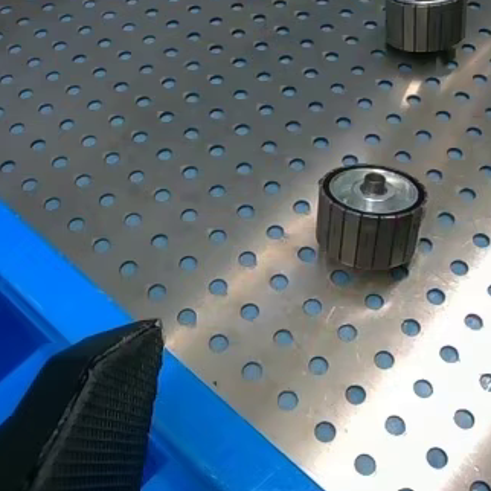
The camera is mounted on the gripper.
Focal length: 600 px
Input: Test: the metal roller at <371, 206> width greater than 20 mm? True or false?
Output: true
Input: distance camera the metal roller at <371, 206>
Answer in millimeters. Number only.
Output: 212
